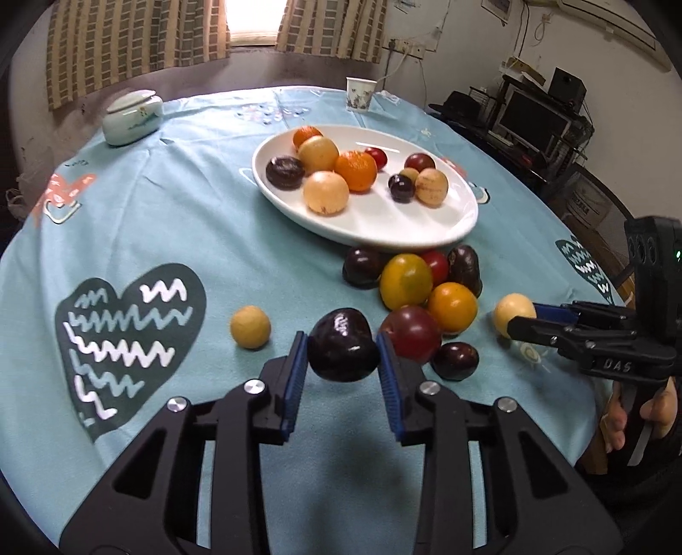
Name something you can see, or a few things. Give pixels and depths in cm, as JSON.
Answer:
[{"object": "dark plum", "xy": [343, 345], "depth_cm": 10.8}, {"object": "white plate", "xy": [375, 226], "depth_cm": 24.5}, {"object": "teal cloth", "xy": [170, 222], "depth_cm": 21.2}]

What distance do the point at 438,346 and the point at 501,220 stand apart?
0.861 feet

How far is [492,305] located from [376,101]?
25.83 inches

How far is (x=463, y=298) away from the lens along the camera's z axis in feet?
0.548

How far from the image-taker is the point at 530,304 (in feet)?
0.535

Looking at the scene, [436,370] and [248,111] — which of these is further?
[248,111]

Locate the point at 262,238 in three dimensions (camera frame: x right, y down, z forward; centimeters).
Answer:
(-6.7, -2.8, 21.7)

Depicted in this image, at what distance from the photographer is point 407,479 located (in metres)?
0.110

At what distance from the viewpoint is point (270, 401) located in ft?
0.245

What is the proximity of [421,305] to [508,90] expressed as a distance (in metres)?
1.791

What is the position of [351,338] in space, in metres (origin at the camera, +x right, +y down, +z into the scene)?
(0.005, 0.029, 0.110)

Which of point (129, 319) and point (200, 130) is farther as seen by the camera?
point (200, 130)

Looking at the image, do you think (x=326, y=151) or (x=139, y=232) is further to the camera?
(x=326, y=151)

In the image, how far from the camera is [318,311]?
180mm

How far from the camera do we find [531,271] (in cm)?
25.4

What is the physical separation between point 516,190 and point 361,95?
393 millimetres

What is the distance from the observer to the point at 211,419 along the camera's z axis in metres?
0.065

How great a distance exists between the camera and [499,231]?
0.296 meters
